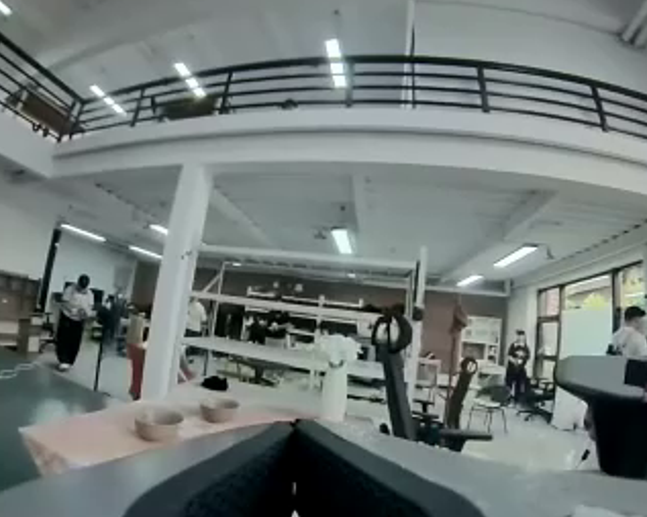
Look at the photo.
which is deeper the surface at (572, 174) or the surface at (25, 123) surface at (25, 123)
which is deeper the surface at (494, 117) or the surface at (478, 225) surface at (478, 225)
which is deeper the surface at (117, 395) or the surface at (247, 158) surface at (117, 395)
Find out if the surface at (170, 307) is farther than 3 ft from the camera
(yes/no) yes
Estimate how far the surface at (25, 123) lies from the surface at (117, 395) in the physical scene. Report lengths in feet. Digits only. 12.5
